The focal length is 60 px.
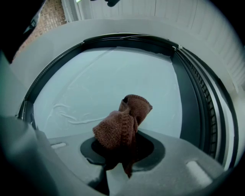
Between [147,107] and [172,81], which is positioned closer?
[147,107]

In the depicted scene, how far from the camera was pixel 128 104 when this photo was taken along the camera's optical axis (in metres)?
0.083

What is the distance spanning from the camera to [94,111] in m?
0.130

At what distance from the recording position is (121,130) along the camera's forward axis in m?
0.062

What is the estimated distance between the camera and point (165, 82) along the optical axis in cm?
17.6

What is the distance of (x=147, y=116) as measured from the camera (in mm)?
123

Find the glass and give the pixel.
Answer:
(115, 81)

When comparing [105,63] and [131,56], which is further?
[131,56]

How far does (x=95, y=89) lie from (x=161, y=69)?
0.910 ft

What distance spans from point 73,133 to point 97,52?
497 millimetres

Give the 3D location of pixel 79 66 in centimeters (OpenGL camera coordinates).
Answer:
(-24.9, 17.7, -25.7)

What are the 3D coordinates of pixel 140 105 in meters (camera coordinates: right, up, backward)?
(0.023, -0.011, -0.078)

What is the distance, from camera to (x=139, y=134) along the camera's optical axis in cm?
7.0

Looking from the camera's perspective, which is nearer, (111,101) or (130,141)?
(130,141)

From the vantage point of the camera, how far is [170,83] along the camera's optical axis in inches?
6.90

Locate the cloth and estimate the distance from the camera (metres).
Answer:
(121,123), 0.065 metres

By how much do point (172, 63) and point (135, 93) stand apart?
1.074 feet

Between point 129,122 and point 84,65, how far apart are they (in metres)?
0.358

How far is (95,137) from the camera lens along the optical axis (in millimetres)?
61
